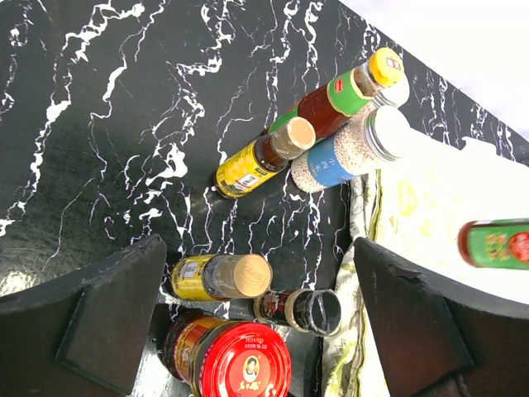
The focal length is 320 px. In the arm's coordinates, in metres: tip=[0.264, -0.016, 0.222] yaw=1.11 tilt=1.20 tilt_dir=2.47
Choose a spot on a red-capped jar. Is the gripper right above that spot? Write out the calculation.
Red-capped jar: at (225, 357)
Going straight down, the gripper lands at: (163, 270)
Error right in the picture: about 0.018 m
Error up in the picture: about -0.063 m
Picture right, in the arm's axes = (cos(yaw), sin(yaw)) = (cos(1.11), sin(1.11)) = (0.445, 0.896)
Picture up, in the arm's axes = (-sin(yaw), cos(yaw)) = (-0.896, 0.445)
Move = error right * picture right + error up * picture up = 0.018 * (0.445, 0.896) + (-0.063) * (-0.896, 0.445) = (0.064, -0.012) m
New position = tip + move = (0.264, -0.016) + (0.064, -0.012) = (0.328, -0.028) m
Distance to move = sqrt(0.064^2 + (-0.012)^2) = 0.065 m
Lined up (within 0.02 m)? 0.065 >= 0.02, so no
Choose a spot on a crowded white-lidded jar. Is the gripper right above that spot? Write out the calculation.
Crowded white-lidded jar: at (377, 138)
Going straight down, the gripper lands at: (163, 270)
Error right in the picture: about 0.160 m
Error up in the picture: about 0.124 m
Picture right, in the arm's axes = (cos(yaw), sin(yaw)) = (cos(1.11), sin(1.11)) = (0.445, 0.896)
Picture up, in the arm's axes = (-sin(yaw), cos(yaw)) = (-0.896, 0.445)
Move = error right * picture right + error up * picture up = 0.160 * (0.445, 0.896) + 0.124 * (-0.896, 0.445) = (-0.040, 0.199) m
New position = tip + move = (0.264, -0.016) + (-0.040, 0.199) = (0.224, 0.183) m
Distance to move = sqrt((-0.040)^2 + 0.199^2) = 0.203 m
Lined up (within 0.02 m)? 0.203 >= 0.02, so no
